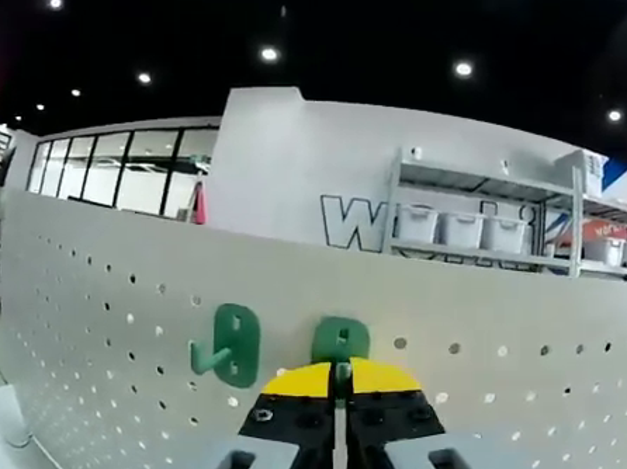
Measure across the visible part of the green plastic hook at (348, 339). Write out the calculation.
True size ≈ 2.6 cm
Edges: (312, 339), (370, 339)
Size in the image = 370 - 312 = 58 px
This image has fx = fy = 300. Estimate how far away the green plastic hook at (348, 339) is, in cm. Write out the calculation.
Depth = focal length × true size / size in the image = 300 × 2.6 / 58 = 13.4 cm
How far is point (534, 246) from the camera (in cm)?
237.0
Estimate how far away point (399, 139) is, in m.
2.595
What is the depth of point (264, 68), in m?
2.558
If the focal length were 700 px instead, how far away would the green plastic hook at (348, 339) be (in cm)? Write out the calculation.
Depth = focal length × true size / size in the image = 700 × 2.6 / 58 = 31.4 cm
